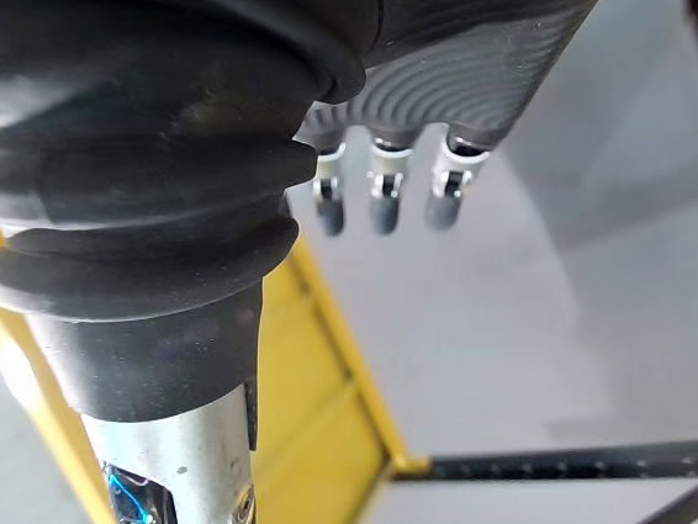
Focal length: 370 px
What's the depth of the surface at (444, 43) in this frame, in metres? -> ~0.072 m.
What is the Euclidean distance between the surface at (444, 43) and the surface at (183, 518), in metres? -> ~0.108 m.
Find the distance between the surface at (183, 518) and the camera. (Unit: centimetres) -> ~7.5 cm.
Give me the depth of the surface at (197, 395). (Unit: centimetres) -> ~7.0 cm.
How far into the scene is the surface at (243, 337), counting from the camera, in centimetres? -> ~7.3 cm.
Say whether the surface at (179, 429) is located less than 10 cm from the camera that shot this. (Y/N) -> Y.
